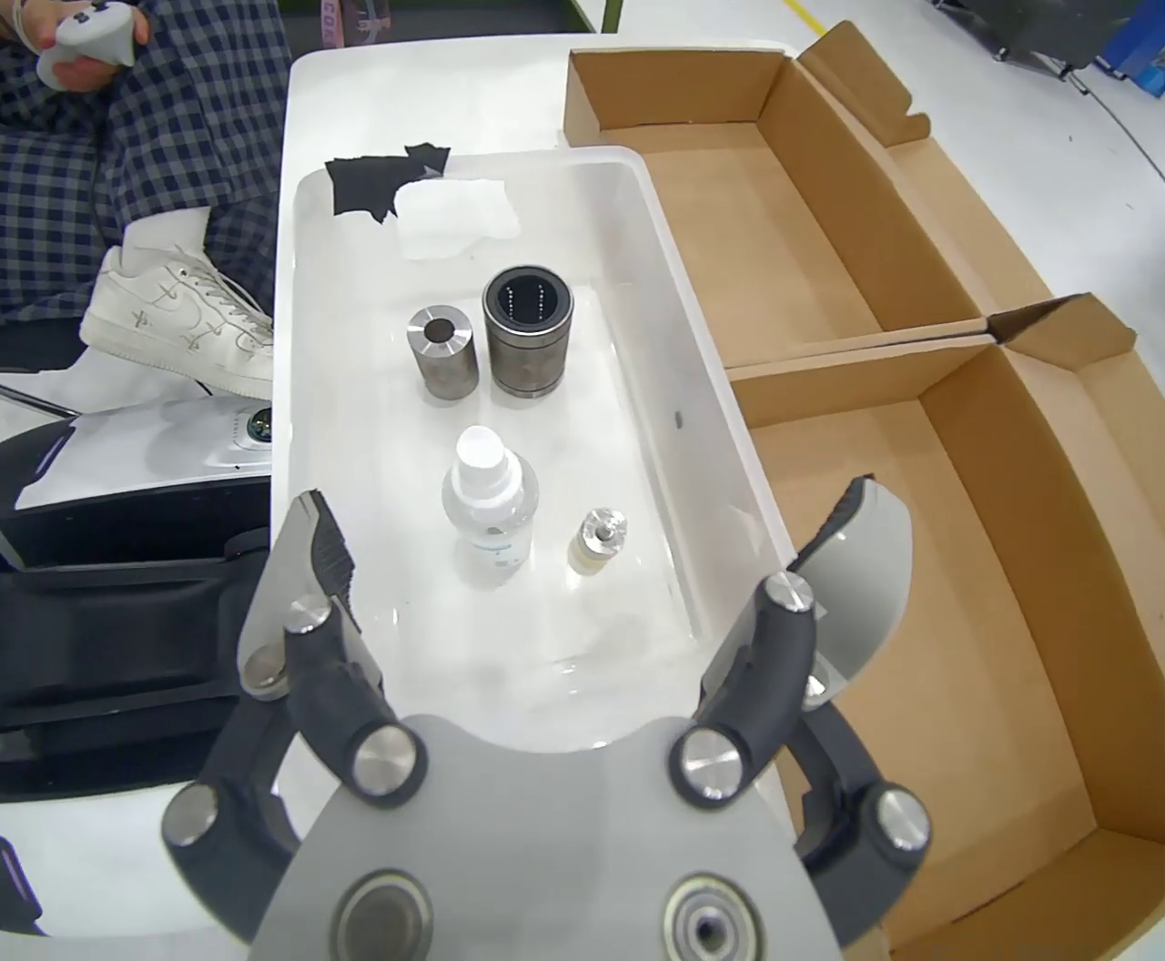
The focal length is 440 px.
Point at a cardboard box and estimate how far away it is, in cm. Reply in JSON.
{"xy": [1013, 699], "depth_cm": 24.7}
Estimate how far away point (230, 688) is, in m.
0.498
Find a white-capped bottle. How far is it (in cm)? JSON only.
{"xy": [491, 489], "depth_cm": 15.0}
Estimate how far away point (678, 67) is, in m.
0.368
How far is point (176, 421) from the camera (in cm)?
52.3
